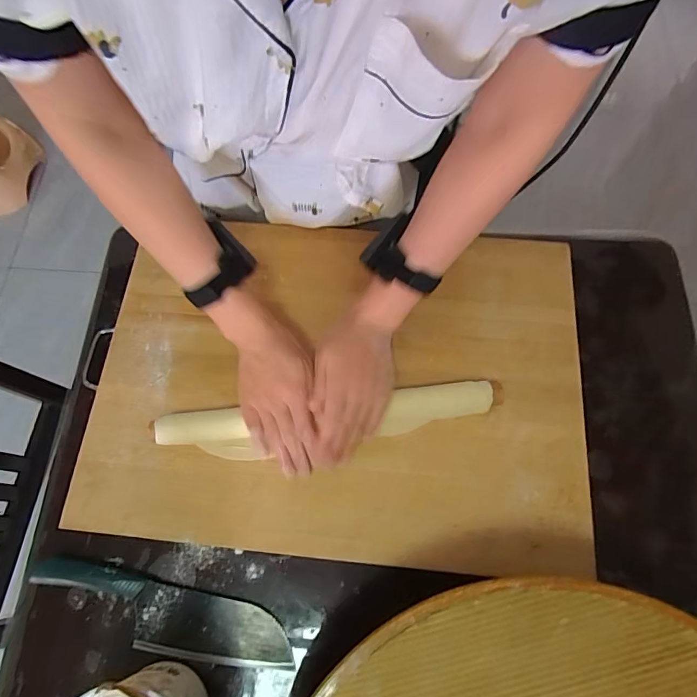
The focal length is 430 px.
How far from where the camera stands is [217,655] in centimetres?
40.8

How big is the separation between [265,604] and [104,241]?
5.284 feet

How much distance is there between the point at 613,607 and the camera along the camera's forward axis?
1.063ft

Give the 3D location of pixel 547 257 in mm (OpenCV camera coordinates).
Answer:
(251, -111, 565)

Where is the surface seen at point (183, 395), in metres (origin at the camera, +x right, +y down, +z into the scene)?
(-0.197, 0.058, 0.493)

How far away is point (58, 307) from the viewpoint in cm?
151.4

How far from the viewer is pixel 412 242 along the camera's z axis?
0.416m

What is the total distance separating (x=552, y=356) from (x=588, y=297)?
0.423 ft

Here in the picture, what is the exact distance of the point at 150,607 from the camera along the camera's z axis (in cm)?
41.7

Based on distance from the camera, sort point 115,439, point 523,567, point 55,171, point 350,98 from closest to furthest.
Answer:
point 350,98 → point 523,567 → point 115,439 → point 55,171

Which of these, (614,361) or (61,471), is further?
(614,361)

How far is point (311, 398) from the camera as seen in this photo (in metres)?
0.433

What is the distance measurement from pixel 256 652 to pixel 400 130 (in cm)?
48.7

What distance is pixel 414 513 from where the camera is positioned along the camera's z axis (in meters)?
0.448

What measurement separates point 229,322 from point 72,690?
0.410 m

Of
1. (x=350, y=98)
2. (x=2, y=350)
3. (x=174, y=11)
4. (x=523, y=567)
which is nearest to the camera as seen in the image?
(x=174, y=11)

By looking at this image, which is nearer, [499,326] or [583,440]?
[583,440]

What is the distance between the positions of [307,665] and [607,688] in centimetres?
25.8

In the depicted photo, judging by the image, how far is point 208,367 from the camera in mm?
502

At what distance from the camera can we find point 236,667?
406 millimetres

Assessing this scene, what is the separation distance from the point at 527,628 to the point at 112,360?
0.517 metres

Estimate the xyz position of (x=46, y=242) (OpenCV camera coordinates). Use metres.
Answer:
(-1.127, -0.388, 1.564)
